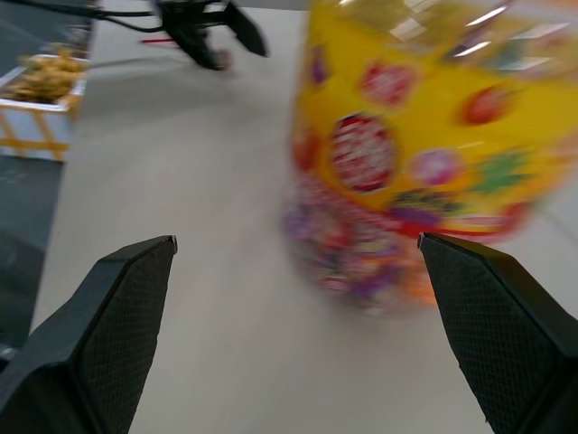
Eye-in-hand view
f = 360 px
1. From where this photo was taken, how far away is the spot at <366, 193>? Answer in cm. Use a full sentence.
The spot at <366, 193> appears at a camera distance of 17.1 cm.
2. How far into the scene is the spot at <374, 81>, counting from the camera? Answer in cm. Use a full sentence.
The distance between the lens and the spot at <374, 81> is 14.1 cm.
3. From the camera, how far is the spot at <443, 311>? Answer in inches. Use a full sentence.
Measured from the camera, the spot at <443, 311> is 3.6 in away.
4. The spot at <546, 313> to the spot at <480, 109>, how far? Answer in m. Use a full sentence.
The real-world distance between the spot at <546, 313> and the spot at <480, 109> is approximately 0.089 m.
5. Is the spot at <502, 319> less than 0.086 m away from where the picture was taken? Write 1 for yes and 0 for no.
1
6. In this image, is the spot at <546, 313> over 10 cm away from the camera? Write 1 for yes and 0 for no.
0
